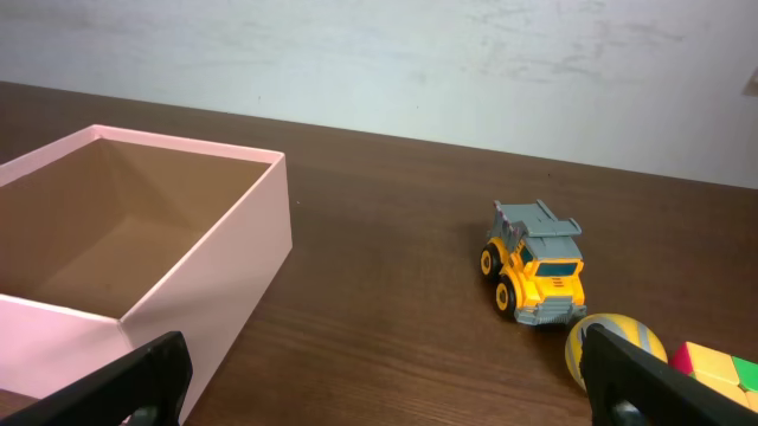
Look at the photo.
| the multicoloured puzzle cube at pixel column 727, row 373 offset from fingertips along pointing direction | 10 centimetres |
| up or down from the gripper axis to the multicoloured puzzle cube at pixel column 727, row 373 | down |
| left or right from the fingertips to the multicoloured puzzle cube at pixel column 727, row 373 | right |
